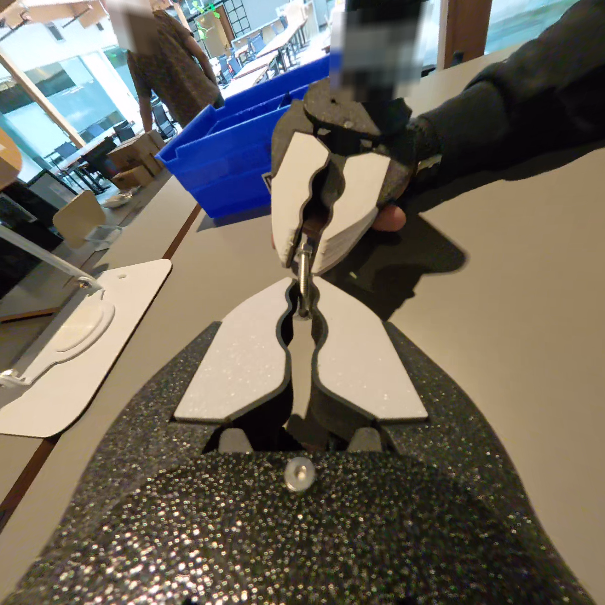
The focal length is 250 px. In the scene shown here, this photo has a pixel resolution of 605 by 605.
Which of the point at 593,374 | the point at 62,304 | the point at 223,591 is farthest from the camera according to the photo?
the point at 62,304

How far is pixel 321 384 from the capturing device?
0.072 meters

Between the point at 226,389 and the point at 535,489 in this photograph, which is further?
the point at 535,489

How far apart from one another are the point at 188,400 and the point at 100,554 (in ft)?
0.101

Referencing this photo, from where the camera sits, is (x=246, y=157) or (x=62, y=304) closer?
(x=246, y=157)

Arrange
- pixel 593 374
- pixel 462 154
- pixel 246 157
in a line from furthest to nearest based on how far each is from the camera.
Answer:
pixel 246 157
pixel 462 154
pixel 593 374

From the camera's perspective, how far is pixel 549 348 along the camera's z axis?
5.74 inches

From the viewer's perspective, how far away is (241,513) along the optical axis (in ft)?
0.146

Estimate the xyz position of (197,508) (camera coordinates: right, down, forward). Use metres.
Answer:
(-0.019, 0.037, 0.045)

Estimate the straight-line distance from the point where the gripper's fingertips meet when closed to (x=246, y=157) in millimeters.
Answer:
247

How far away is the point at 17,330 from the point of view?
1.387 meters

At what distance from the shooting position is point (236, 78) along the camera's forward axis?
4180 millimetres

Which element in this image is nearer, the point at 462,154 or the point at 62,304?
the point at 462,154

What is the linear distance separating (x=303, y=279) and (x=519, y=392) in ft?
0.434

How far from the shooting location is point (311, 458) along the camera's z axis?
0.053 m

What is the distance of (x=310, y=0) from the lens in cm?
465.6

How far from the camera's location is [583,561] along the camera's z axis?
0.098 metres

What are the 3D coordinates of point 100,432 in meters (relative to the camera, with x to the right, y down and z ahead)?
(-0.167, 0.107, 0.209)

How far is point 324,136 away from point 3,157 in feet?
1.242

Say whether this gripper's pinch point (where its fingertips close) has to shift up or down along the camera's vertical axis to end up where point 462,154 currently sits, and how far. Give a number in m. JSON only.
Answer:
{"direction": "up", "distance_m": 0.134}

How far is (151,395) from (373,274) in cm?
19.1

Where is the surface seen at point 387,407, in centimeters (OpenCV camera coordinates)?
(2.2, 2.8, 6.7)

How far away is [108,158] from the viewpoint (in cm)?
232.3

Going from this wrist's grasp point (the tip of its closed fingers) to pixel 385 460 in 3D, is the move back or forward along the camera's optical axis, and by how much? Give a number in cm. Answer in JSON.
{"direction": "back", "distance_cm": 9.2}

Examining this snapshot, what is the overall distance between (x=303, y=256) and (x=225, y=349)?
7.1 cm

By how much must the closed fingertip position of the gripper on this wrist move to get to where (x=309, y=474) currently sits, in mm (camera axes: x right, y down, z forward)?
(1, 44, -93)
